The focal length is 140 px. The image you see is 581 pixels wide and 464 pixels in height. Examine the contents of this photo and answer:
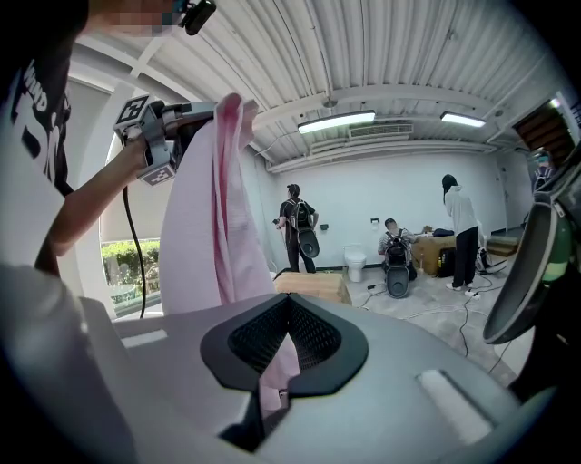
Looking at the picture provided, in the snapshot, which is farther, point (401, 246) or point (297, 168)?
point (297, 168)

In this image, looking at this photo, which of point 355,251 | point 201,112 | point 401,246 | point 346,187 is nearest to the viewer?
point 201,112

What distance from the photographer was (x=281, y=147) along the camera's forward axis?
2.737 meters

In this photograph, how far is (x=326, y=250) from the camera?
119.90 inches

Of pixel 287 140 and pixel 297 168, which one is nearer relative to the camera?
pixel 287 140

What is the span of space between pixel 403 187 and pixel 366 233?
132.0 centimetres

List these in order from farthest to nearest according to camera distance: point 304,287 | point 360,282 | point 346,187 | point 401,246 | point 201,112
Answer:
1. point 346,187
2. point 360,282
3. point 401,246
4. point 304,287
5. point 201,112

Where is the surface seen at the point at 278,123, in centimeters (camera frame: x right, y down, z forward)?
(-22.1, -180.5, 200.4)

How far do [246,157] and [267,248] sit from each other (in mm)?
1810

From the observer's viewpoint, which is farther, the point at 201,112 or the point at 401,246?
the point at 401,246

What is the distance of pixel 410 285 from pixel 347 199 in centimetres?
204.5

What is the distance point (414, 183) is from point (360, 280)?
238.0 centimetres

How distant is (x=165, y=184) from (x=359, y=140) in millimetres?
3146

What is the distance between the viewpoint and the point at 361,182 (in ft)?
8.977

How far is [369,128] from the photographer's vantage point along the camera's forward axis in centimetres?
190.5

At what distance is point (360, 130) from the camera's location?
6.464 feet

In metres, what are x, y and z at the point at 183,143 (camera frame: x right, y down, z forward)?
(-0.194, -0.155, 0.187)

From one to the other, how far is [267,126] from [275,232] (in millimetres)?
2163

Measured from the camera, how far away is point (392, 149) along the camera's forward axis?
2328 mm

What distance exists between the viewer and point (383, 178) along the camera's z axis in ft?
8.405

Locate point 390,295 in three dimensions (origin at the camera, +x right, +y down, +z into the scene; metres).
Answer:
(1.361, 0.914, 1.530)

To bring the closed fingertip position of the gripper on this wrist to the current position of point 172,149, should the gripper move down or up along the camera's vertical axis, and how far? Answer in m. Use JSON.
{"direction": "up", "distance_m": 0.189}

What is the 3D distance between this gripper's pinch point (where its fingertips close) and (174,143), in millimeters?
286

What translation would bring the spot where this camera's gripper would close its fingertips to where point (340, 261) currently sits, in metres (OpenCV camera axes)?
(1.121, 0.672, 2.833)

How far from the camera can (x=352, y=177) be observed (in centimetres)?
279.7

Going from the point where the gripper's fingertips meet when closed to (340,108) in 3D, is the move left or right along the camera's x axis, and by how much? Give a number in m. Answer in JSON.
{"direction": "right", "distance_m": 0.790}

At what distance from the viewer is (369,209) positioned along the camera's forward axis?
8.857 ft
